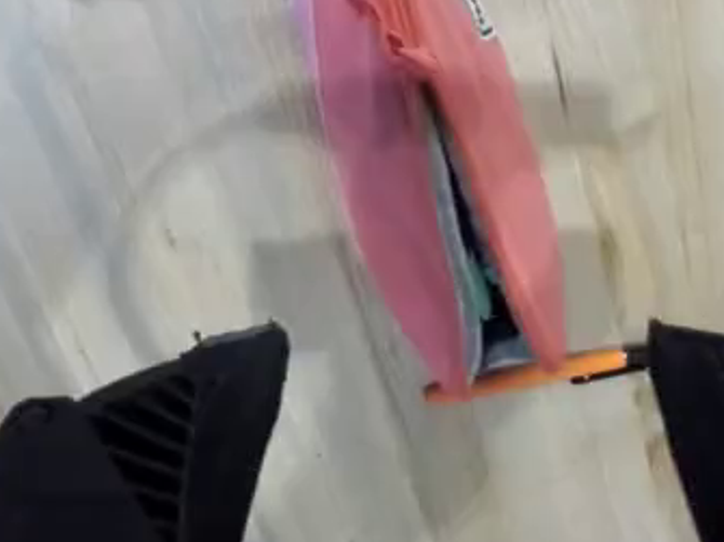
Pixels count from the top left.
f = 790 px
Tell me the distance from the viewpoint to the surface at <487, 417>. Answer in m. No need to be exact. Format: JSON
Answer: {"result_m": 0.44}
What's the camera's distance to the surface at <649, 199> in m? No need to be exact. Format: JSON
Answer: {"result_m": 0.41}
Of the two, the surface at <655, 523> and the surface at <130, 14>, which one is farther back? Format: JSON
Answer: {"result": "surface at <655, 523>"}
Quick check: how far is the surface at <655, 523> from the surface at <526, 320> in m? No need to be exact. Format: JSON
Answer: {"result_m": 0.20}
depth from camera for the surface at <20, 173>
Answer in m. No need to be exact. Format: JSON
Answer: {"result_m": 0.40}
